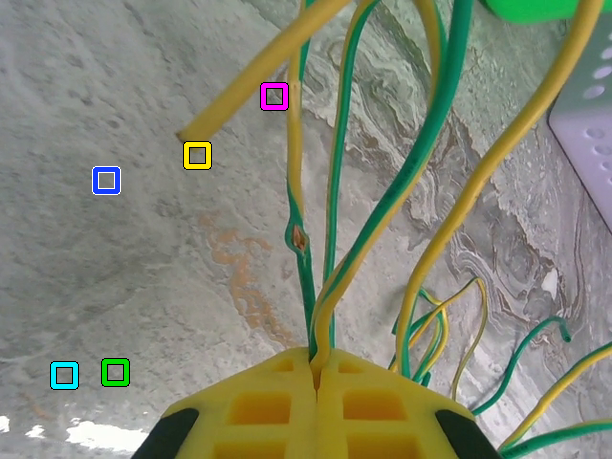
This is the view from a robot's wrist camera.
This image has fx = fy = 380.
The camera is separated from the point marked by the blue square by 10 cm.
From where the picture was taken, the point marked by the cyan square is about 10 cm away.
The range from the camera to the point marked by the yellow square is 12 cm.
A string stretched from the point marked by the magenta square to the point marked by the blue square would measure 6 cm.
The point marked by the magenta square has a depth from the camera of 13 cm.
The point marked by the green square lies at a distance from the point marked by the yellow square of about 7 cm.
